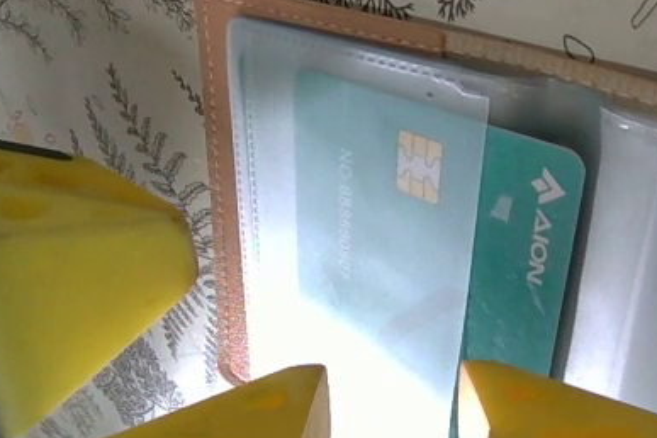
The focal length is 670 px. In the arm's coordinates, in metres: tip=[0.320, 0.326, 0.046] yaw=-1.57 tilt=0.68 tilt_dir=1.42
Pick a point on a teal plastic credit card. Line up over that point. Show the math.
Teal plastic credit card: at (527, 262)
Where the gripper would land: (480, 318)
Offset right in the image ≈ 0.008 m
Offset up in the image ≈ 0.013 m
Image right, in the arm's axes = (cos(yaw), sin(yaw)) = (cos(-1.57), sin(-1.57)) = (0.001, -1.000)
Image up, in the arm's axes = (-sin(yaw), cos(yaw)) = (1.000, 0.001)
Move = offset right × image right + offset up × image up = 0.008 × (0.001, -1.000) + 0.013 × (1.000, 0.001) = (0.013, -0.008) m
Goal = tip + move = (0.320, 0.326) + (0.013, -0.008) = (0.333, 0.318) m
Length of the move = √(0.013² + (-0.008)²) = 0.015 m
Lined up before moving (within 0.02 m)? 0.015 < 0.02, so yes
